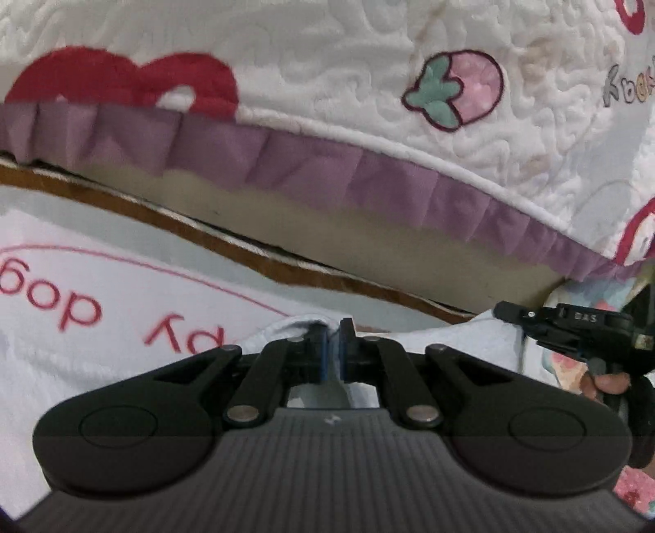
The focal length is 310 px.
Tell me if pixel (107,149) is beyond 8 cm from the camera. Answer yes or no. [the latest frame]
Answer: yes
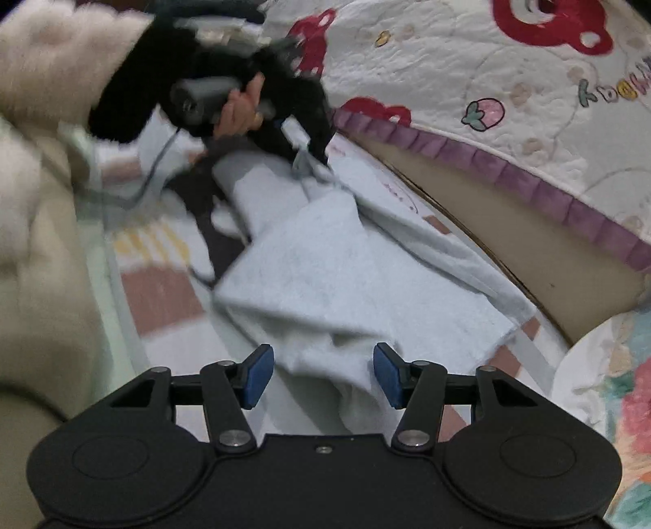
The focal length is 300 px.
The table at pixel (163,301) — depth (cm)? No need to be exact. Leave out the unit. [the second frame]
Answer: 20
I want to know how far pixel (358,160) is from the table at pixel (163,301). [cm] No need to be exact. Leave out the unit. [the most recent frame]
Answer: 42
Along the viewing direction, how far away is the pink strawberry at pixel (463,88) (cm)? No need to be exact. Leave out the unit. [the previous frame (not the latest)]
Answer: 14
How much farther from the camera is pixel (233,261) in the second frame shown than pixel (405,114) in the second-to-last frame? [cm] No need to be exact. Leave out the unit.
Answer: 10
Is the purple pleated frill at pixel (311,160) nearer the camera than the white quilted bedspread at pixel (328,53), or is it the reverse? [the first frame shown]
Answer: white quilted bedspread
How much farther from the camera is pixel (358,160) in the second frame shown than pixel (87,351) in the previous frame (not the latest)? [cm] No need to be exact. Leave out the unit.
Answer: 39
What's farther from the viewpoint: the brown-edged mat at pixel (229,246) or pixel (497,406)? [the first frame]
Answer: brown-edged mat at pixel (229,246)
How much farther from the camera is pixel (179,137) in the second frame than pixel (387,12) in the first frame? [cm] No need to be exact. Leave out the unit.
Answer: 28
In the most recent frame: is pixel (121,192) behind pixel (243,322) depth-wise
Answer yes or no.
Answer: yes
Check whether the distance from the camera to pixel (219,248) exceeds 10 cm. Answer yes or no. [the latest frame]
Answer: yes
